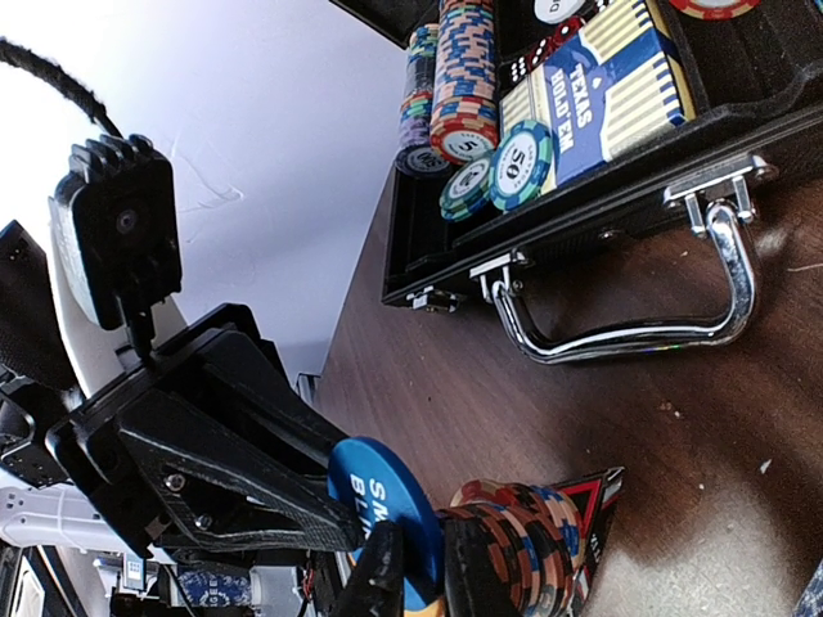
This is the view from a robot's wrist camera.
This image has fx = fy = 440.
**Question:** Hey, is the black carry case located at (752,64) within 30 centimetres of your fingertips right now? Reply YES or NO.
**Answer:** YES

**Question:** How far is the blue disc located at (369,481) from the tool's pointing line, up or down, in the wrist camera image? A rough figure will do.
**Answer:** To bring the jaws onto the blue disc located at (369,481) vertically in the wrist view, the gripper should travel 1 centimetre up.

**Question:** Is the blue disc located at (369,481) leftward or rightward of the gripper?
**Answer:** Relative to my fingers, the blue disc located at (369,481) is on my left.

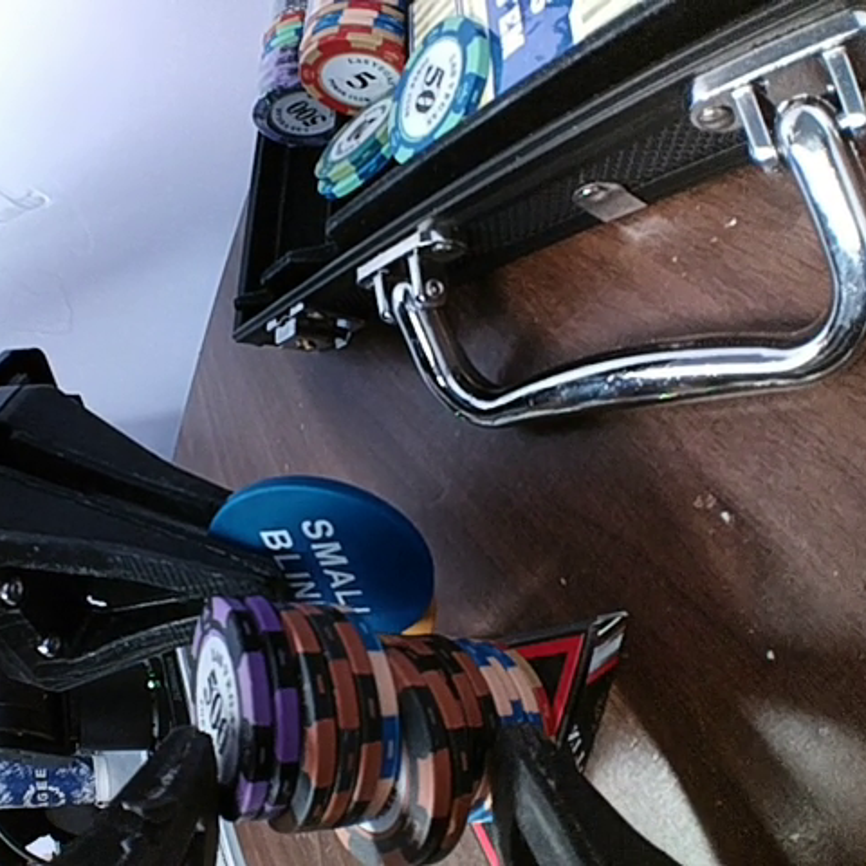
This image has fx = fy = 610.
**Question:** Hey, is the disc located at (235,702) within 3.9 centimetres of your fingertips right now? Reply YES or NO.
**Answer:** YES

**Question:** How far is the black case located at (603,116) from the tool's pointing line, up or down, in the wrist camera image? A rough figure will do.
**Answer:** To bring the jaws onto the black case vertically in the wrist view, the gripper should travel 10 centimetres up.

**Question:** Is the black case leftward or rightward of the gripper?
**Answer:** Relative to my fingers, the black case is on my right.

